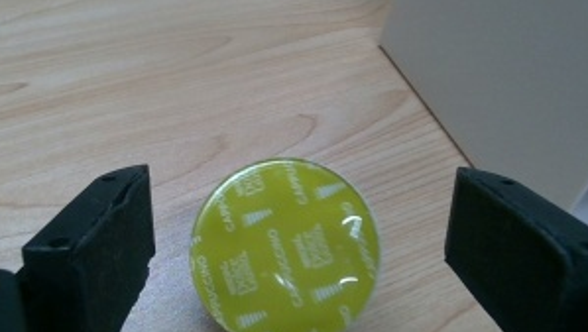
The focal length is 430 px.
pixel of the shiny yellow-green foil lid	(286, 256)
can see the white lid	N
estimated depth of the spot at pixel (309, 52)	8.6 inches
